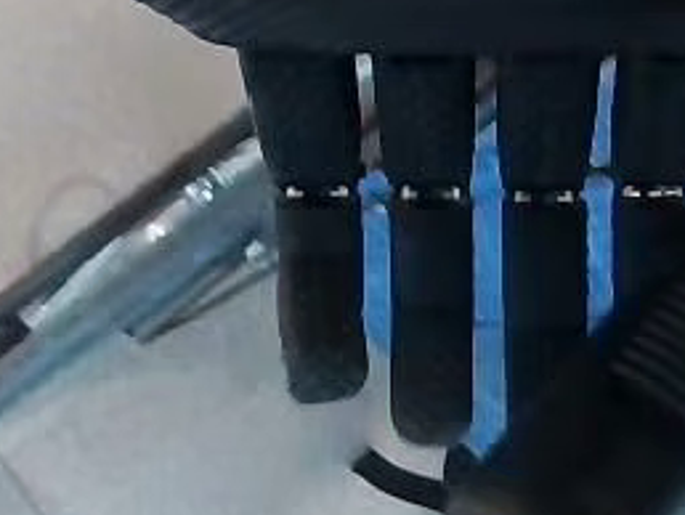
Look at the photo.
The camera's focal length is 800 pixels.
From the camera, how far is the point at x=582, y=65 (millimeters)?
104 millimetres from the camera.
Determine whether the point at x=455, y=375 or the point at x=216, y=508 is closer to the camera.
The point at x=455, y=375 is closer.
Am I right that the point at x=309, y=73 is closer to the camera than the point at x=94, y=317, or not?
Yes.
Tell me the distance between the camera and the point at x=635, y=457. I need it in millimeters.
Its depth is about 83 millimetres.
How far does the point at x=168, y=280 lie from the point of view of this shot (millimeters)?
Depth: 421 millimetres.
